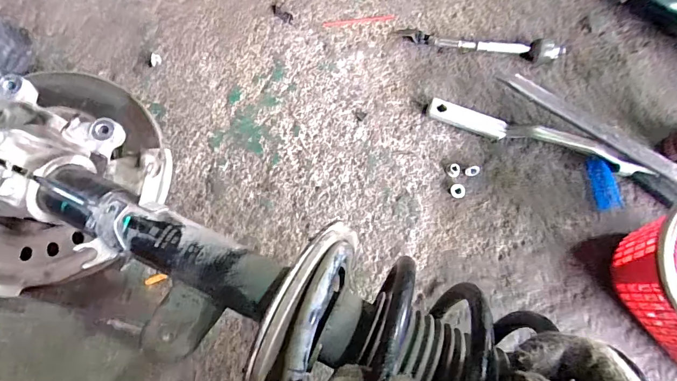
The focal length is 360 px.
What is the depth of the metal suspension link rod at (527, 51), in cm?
57.5
